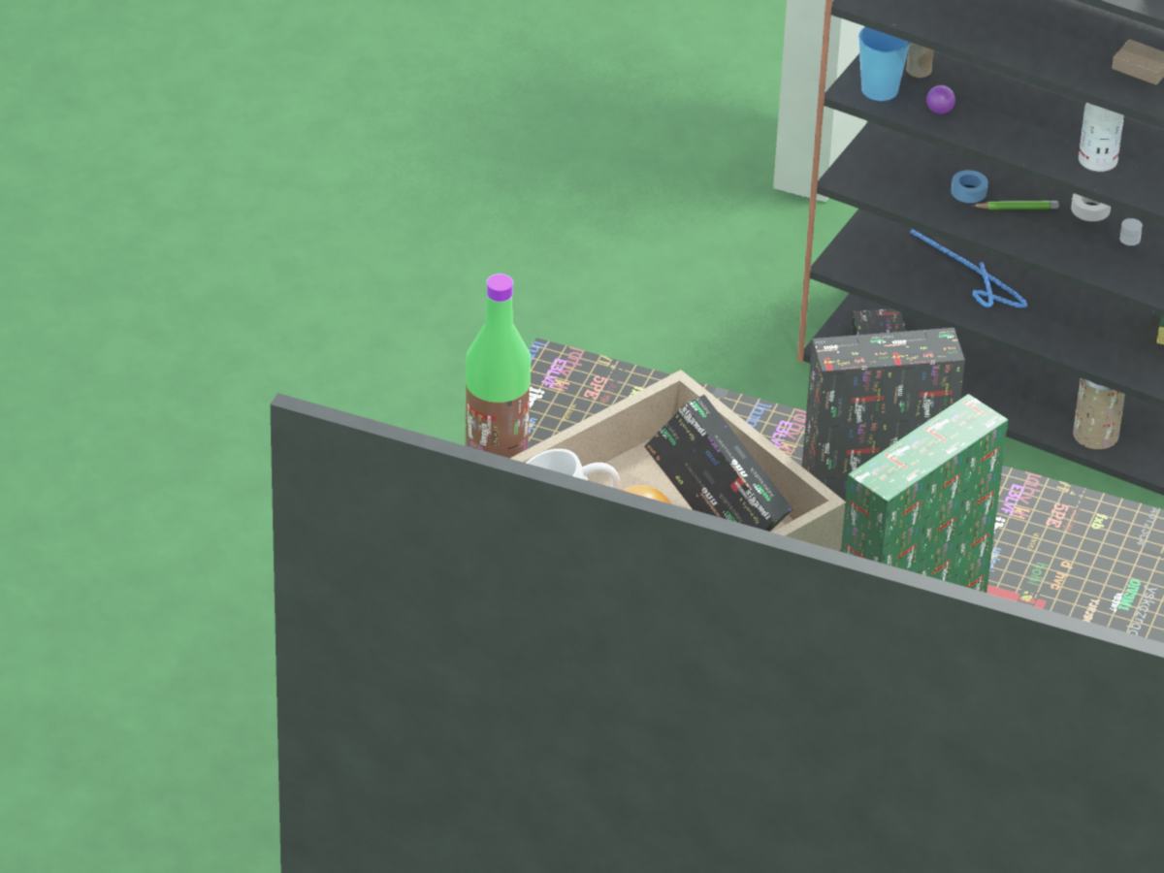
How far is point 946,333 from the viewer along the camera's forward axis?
5.269m

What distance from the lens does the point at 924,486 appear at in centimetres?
499.8

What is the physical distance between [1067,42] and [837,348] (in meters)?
1.087

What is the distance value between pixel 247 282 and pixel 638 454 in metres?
1.460

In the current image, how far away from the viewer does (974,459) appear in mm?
5051

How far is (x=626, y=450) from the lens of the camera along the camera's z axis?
5.420 m

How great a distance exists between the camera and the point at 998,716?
4609 mm

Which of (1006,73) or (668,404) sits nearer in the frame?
(668,404)

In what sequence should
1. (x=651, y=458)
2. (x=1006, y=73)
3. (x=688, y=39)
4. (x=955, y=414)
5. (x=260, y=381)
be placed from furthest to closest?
(x=688, y=39) → (x=260, y=381) → (x=1006, y=73) → (x=651, y=458) → (x=955, y=414)

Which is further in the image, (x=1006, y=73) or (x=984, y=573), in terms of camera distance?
(x=1006, y=73)

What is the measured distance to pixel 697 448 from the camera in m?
5.242

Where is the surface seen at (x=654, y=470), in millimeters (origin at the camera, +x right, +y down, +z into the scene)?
(87, 42, 5397)

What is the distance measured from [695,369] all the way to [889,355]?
4.577ft

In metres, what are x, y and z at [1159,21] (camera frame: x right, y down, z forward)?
(0.767, -0.551, 5.944)

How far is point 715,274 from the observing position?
22.261 feet

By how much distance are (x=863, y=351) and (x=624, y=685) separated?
25.49 inches

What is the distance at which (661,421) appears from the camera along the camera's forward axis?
5.435 meters
